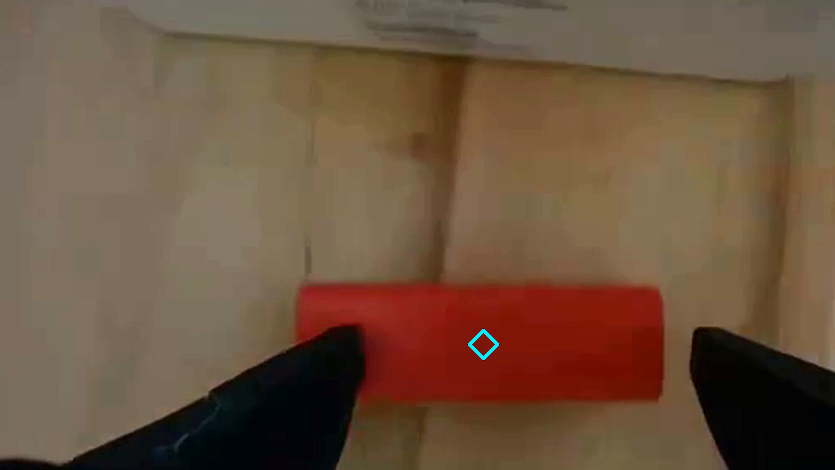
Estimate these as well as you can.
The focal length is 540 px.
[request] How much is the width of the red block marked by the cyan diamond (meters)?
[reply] 0.023 m
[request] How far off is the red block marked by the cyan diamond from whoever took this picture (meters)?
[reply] 0.106 m
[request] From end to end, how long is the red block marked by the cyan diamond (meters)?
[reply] 0.058 m
